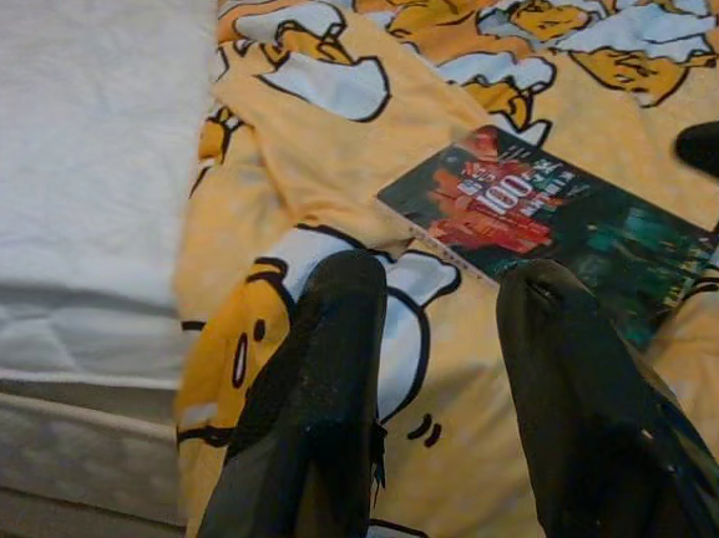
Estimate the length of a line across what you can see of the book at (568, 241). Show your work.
Real size ≈ 19.9 cm
Edge pixels: (416, 167), (681, 297)
Size in pixels = √((681 - 416)² + (297 - 167)²) = 295 px
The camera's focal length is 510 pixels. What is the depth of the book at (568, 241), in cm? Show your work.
Distance = focal length × real size / size in pixels = 510 × 19.9 / 295 = 34.4 cm
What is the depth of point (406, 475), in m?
0.304
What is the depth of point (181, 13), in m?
0.799
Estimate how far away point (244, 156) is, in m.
0.378
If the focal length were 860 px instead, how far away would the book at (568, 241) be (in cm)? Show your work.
Distance = focal length × real size / size in pixels = 860 × 19.9 / 295 = 58.0 cm
